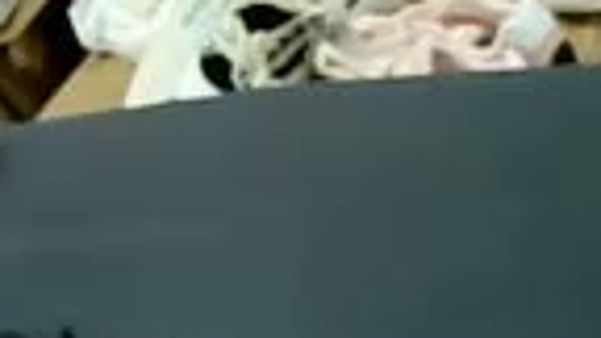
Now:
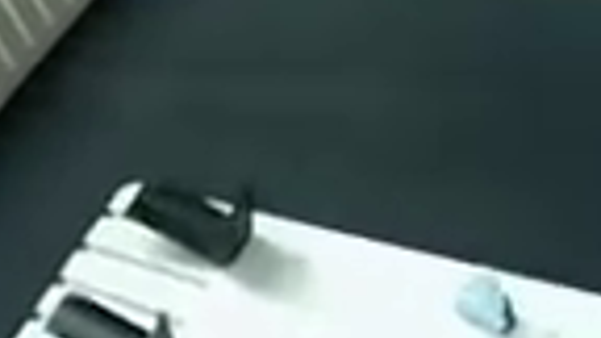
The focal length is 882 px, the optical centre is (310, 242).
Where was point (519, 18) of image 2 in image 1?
[314, 131]
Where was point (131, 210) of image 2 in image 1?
out of view
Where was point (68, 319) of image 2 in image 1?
out of view
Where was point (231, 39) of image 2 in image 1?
[64, 190]
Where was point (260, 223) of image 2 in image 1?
out of view
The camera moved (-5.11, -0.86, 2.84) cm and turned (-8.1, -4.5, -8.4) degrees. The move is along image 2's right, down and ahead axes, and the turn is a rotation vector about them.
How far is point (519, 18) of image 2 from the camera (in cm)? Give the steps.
In image 1: (314, 131)
Lens distortion: too large to triangulate
Estimated depth ~ 40.3 cm
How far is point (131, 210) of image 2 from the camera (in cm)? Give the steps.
In image 1: out of view, so can't triangulate
Estimated depth ~ 36.7 cm
